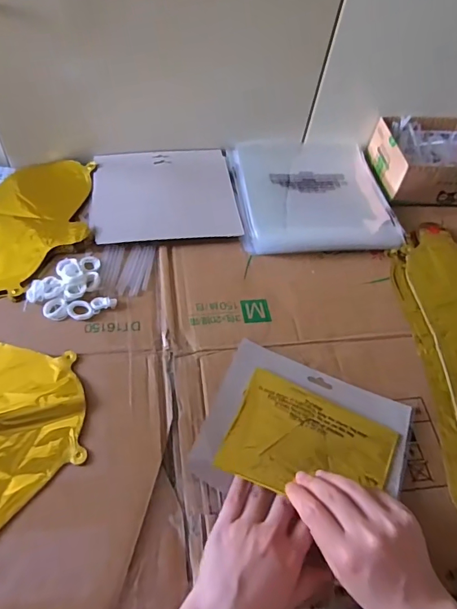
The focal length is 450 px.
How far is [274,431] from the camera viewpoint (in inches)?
17.57

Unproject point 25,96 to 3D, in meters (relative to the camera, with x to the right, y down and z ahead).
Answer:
(-0.279, -0.284, 0.583)

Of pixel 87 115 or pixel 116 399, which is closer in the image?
pixel 116 399

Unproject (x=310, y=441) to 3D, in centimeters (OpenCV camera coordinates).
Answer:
(7.7, 13.2, 44.9)

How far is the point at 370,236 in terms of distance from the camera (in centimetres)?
63.8

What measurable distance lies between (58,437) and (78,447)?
0.022 meters

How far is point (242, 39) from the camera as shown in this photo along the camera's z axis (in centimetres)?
60.6

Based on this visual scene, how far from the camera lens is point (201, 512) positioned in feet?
1.403

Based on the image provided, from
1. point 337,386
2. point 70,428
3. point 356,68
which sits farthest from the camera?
point 356,68

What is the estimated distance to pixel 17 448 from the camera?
1.403 ft

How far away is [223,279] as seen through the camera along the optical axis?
0.575m

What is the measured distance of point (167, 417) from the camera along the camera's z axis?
1.543 ft

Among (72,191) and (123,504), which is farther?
(72,191)

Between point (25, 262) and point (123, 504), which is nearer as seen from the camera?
point (123, 504)

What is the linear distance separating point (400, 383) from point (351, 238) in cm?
21.3

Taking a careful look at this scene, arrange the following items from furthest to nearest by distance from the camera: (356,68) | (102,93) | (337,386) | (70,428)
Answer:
(356,68) > (102,93) > (337,386) > (70,428)

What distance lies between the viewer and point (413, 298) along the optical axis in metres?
0.594

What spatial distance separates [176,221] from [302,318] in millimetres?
218

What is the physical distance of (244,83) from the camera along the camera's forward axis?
650mm

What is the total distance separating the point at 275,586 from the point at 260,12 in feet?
2.103

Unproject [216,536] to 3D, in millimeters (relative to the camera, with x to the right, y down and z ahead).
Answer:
(-13, 194, 387)

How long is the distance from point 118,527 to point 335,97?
28.77 inches

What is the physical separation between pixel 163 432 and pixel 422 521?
26.7cm
